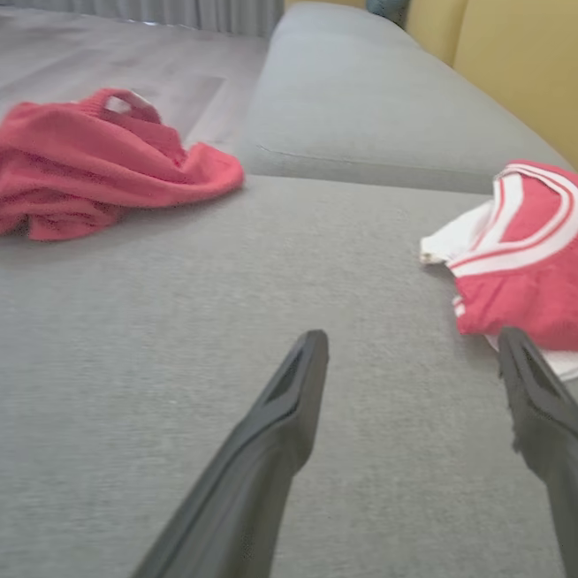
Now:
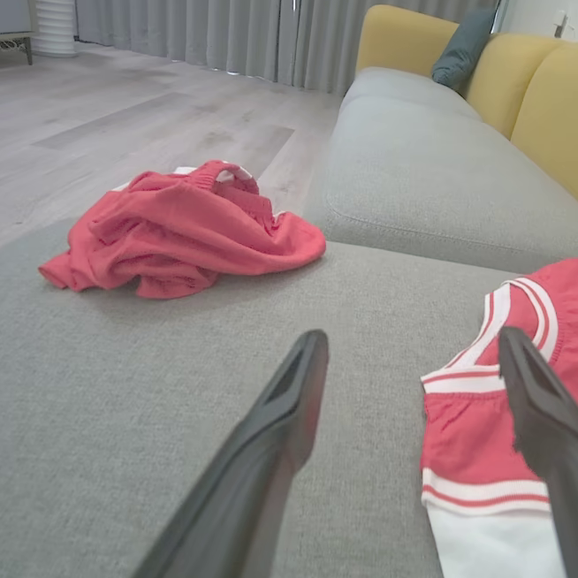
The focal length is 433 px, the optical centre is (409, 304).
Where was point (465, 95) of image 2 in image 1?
[403, 24]
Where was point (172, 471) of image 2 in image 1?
[73, 405]
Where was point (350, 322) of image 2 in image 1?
[271, 245]
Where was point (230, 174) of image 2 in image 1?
[125, 103]
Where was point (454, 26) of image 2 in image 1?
out of view
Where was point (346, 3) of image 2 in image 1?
out of view
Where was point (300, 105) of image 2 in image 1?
[229, 52]
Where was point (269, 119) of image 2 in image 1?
[196, 70]
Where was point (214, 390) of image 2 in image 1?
[118, 323]
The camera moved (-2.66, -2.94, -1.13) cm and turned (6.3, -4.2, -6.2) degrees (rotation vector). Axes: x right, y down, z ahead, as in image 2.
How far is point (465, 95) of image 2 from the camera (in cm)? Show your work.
Same point in image 1: (403, 24)
Lens distortion: small
Without the rotation = (403, 24) rotated by (-6.3, 4.2, 6.2) degrees = (460, 89)
Disparity in y = 89 - 95 = -6 px, too small to triangulate
Estimated depth: about 230.0 cm
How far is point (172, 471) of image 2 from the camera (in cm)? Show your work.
Same point in image 1: (73, 405)
Lens distortion: too large to triangulate
Estimated depth: about 20.0 cm
